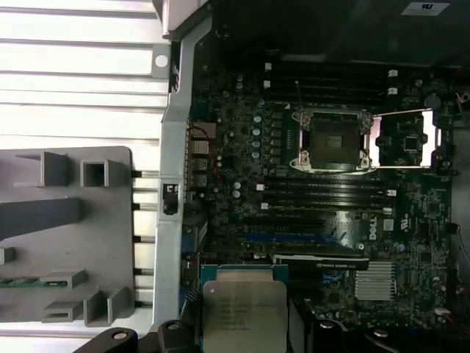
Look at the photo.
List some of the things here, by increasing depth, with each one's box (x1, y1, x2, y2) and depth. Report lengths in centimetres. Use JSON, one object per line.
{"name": "silver heat sink", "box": [355, 262, 396, 301], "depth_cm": 33.1}
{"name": "green computer motherboard", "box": [188, 63, 455, 327], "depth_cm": 33.6}
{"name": "gray plastic tray", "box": [0, 147, 134, 327], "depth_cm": 34.7}

